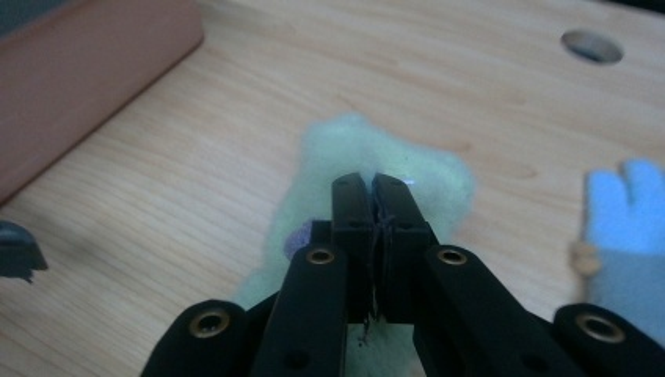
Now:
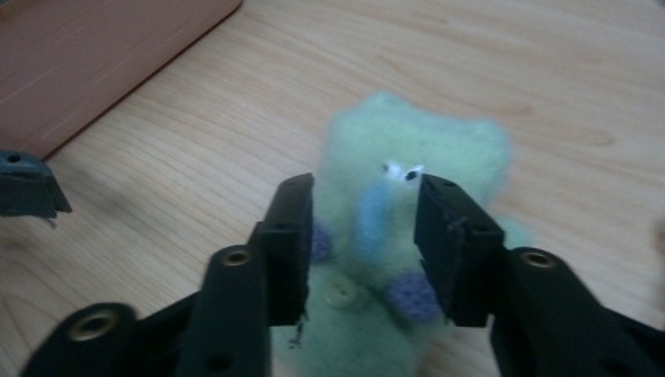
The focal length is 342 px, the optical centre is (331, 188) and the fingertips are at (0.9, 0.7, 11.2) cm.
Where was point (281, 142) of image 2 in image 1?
[249, 181]
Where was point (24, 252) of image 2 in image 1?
out of view
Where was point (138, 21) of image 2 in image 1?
[101, 63]
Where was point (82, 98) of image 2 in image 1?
[42, 141]
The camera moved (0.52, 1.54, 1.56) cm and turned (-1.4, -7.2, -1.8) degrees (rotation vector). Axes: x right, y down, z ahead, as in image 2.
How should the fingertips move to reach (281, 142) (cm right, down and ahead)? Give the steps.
Match in image 1: (249, 181)
Lens distortion: small
Corrected for the turn = (249, 181) rotated by (1.4, 7.2, 1.8) degrees = (294, 171)
Parallax in y = 171 - 142 = 29 px
Pixels from centre = 171 - 188 = -17 px
Depth = (focal length · move down - pixels from centre · move ahead) / parallax = (342 · 1.54 - (-17) · 1.56) / 29 = (526.68 - (-26.52)) / 29 = 553.2 / 29 = 19.1 cm
Right of the camera = (x - centre x) · depth / focal length = (281 - 331) · 19.1 / 342 = -2.8 cm
Down from the camera = (y - centre y) · depth / focal length = (142 - 188) · 19.1 / 342 = -2.6 cm
From the fingertips = (right, down, depth) - fingertips = (-2.8, -2.6, 19.1) - (0.9, 0.7, 11.2) = (-3.7, -3.3, 7.9) cm
Between the fingers? no
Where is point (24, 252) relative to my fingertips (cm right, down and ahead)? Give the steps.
Match in image 1: out of view, so can't triangulate
Depth ≈ 16.2 cm
Right of the camera ≈ -14.7 cm
Down from the camera ≈ 3.1 cm
From the fingertips = (right, down, depth) - fingertips = (-14.7, 3.1, 16.2) - (0.9, 0.7, 11.2) = (-15.6, 2.4, 5.0) cm
Between the fingers? no
